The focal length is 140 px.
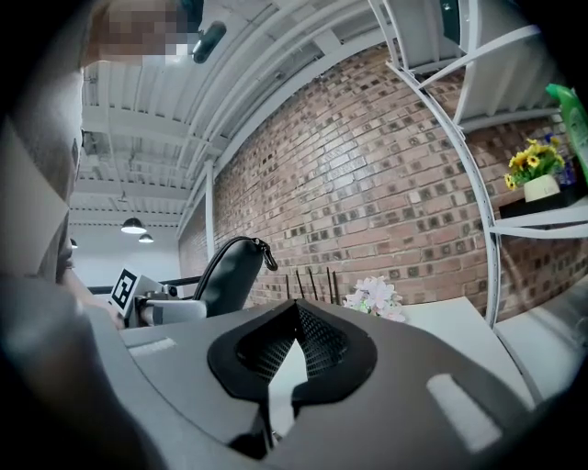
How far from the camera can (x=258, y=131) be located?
121.4 centimetres

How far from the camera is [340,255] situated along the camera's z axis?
0.683 m

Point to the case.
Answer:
(225, 271)

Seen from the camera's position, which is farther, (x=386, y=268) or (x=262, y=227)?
(x=262, y=227)

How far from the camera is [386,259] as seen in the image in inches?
21.24

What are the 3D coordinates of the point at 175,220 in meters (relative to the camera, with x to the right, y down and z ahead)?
(-3.073, -0.306, 2.891)

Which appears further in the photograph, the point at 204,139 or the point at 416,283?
the point at 204,139

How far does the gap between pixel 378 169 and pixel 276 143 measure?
2.781 feet

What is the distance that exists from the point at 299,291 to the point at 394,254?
1.934 ft

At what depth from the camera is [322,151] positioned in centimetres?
75.3

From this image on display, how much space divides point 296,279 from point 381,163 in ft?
2.651

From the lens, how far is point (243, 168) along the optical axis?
1.354 metres

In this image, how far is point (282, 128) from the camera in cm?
98.6

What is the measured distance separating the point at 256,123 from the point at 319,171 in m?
1.104

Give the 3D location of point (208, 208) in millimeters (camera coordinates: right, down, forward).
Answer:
(-1176, -321, 1663)

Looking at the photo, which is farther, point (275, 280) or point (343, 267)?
point (275, 280)

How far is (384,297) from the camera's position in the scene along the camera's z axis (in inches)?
11.94

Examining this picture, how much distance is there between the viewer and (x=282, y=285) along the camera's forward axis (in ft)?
3.118
